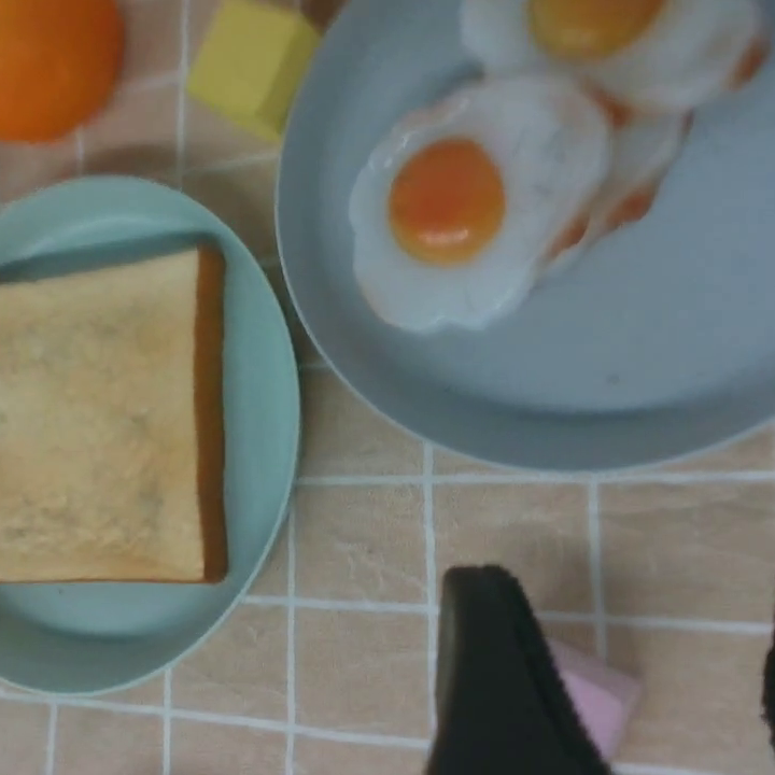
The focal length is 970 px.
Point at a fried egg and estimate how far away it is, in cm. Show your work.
Pixel: (482, 175)
Endpoints: (367, 300), (587, 93)
Apparent span = √((587 - 367)² + (300 - 93)²) = 302 px
Physical span ≈ 8.6 cm
Distance from the camera = focal length × physical span / apparent span = 970 × 8.6 / 302 = 27.6 cm
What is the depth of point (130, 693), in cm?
34.6
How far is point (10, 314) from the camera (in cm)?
37.1
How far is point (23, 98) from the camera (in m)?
0.358
